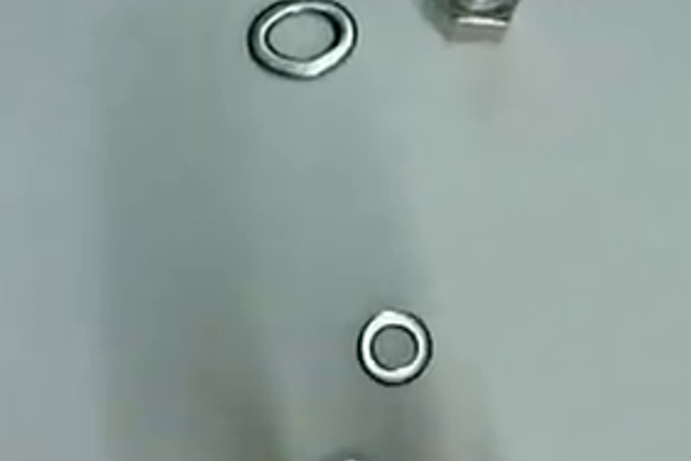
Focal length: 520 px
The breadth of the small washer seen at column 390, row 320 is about 1.9 cm.
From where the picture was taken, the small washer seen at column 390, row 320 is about 13.5 cm away.
